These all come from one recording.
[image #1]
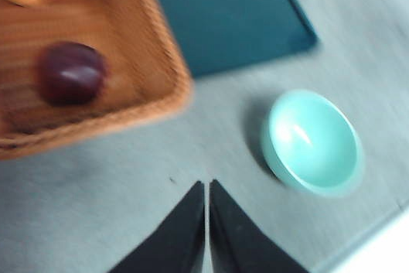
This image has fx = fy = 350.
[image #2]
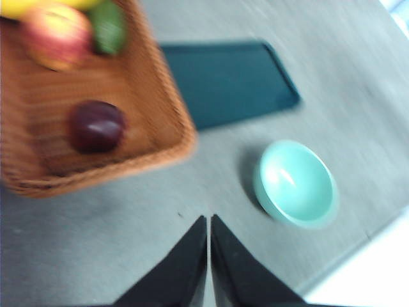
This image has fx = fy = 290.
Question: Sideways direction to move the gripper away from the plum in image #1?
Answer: right

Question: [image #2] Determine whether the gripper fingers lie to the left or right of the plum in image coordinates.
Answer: right

